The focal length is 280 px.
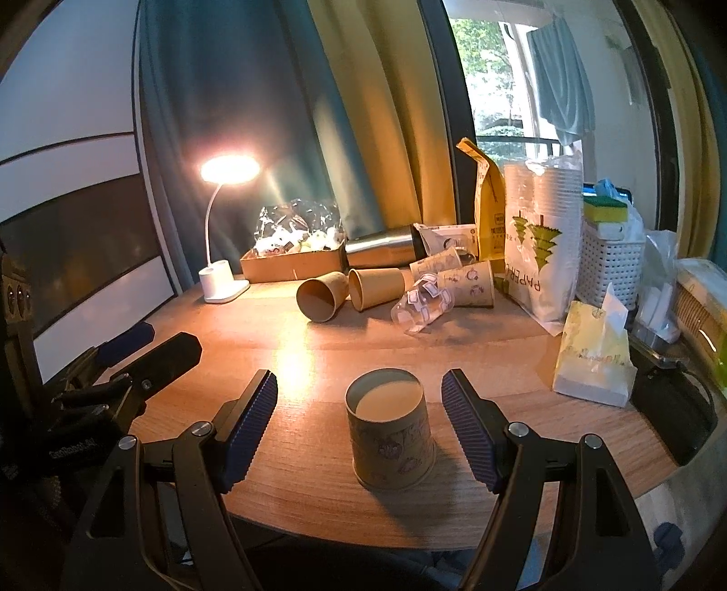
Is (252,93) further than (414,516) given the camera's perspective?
Yes

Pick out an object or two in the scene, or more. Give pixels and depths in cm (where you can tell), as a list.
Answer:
- white basket (614,264)
- lit desk lamp (223,277): 61.2 cm
- cardboard box (291,264): 61.6 cm
- wooden table (296,364): 35.0 cm
- steel flask (382,248): 58.3 cm
- crushed clear plastic cup (423,309)

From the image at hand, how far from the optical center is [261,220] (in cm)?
64.8

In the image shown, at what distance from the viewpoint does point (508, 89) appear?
1.15 m

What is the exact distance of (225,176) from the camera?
0.53 metres

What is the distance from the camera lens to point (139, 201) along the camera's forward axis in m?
0.64

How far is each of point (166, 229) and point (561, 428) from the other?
40.92 inches

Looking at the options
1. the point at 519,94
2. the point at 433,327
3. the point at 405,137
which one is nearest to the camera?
the point at 433,327

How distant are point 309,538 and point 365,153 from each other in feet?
2.24

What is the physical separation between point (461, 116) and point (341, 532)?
82.6cm

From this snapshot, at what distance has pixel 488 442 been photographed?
0.07m

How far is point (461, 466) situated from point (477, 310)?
0.25m

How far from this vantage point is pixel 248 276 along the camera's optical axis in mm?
651

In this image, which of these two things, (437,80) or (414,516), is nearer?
(414,516)

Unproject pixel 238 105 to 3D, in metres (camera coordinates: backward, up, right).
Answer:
(-0.604, 0.574, -0.359)

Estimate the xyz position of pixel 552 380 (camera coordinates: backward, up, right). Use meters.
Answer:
(-0.239, -0.083, 0.203)

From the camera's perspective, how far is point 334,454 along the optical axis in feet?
0.73

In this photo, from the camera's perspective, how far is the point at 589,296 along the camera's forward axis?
1.029 feet
